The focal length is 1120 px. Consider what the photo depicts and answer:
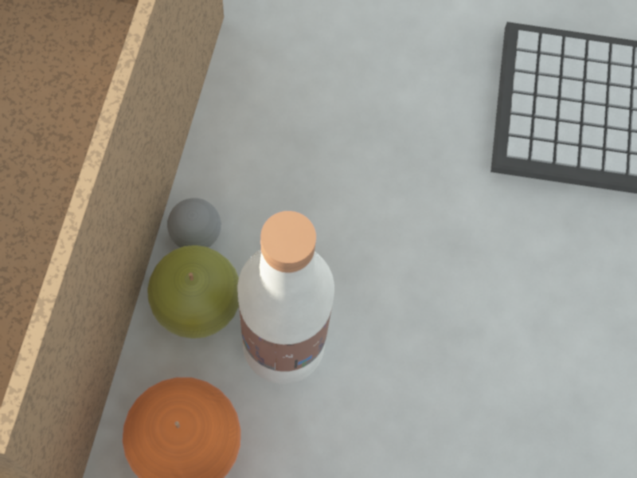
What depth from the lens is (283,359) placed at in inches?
29.34

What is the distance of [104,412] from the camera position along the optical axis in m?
0.804

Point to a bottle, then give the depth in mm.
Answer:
[285,301], 660 mm

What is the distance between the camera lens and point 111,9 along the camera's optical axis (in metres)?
0.911

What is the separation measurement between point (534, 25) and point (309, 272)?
0.377m

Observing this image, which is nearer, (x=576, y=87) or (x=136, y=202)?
(x=136, y=202)

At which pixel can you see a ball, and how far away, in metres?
[193,223], 0.814 metres

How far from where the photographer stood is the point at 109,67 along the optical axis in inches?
35.19

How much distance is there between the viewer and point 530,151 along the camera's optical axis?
87.1cm

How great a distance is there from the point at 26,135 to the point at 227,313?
0.225 metres

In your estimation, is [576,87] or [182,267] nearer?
[182,267]

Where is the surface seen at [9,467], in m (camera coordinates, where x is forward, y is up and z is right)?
(0.637, -0.129, -0.175)

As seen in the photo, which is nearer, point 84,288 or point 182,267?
point 84,288

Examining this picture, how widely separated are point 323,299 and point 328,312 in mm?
19

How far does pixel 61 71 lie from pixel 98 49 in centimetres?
3.4

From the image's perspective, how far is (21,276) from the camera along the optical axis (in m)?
0.832

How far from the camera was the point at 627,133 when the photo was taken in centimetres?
87.7

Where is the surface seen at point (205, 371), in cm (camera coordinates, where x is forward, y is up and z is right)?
(81.7, -9.6, -8.2)

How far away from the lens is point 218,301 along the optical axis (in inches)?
30.68
